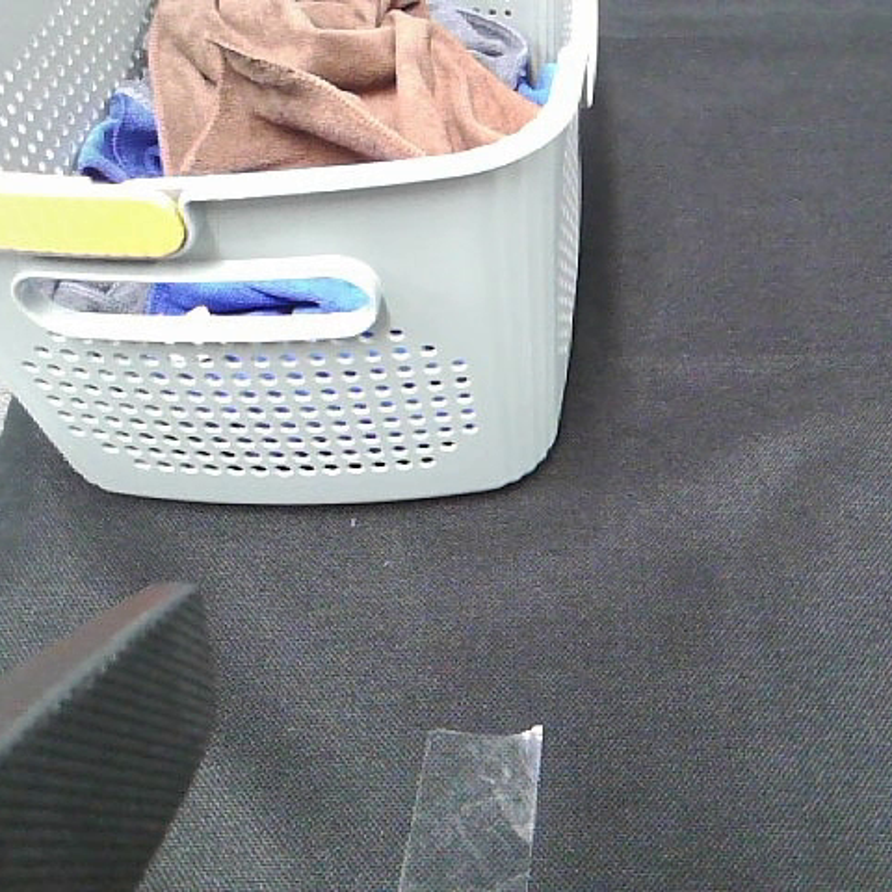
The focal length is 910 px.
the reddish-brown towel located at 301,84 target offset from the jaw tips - 5 in left; 2 in up; 14 in forward
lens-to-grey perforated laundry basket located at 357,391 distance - 14 in
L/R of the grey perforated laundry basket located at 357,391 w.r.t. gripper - left
